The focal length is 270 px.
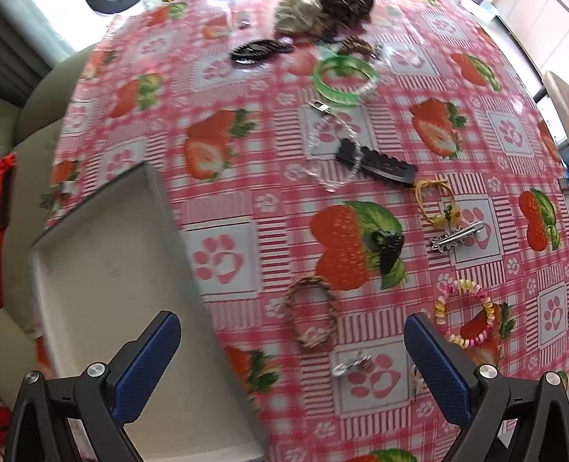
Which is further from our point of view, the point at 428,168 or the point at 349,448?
the point at 428,168

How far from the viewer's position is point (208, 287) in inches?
9.12

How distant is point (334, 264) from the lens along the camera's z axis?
229mm

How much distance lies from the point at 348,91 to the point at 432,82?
0.411 feet

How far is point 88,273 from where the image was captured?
0.239 m

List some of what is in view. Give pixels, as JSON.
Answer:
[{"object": "table", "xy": [505, 71]}, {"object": "braided bracelet", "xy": [312, 313]}, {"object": "green bangle", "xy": [344, 79]}]

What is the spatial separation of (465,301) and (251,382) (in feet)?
0.708

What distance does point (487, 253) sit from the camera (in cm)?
21.7

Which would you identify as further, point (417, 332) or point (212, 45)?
point (212, 45)

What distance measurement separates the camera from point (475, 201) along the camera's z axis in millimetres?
231

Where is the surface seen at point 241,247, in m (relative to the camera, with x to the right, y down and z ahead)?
(-0.038, 0.015, 0.238)

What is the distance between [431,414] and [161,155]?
39.5cm

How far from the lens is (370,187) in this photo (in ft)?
0.799

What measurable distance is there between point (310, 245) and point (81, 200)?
0.957ft

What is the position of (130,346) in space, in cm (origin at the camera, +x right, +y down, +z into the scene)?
(-5.9, 4.3, 8.2)

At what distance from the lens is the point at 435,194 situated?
23.7 centimetres

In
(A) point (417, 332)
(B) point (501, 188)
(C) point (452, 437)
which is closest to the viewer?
(A) point (417, 332)

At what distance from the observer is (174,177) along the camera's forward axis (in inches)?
10.36
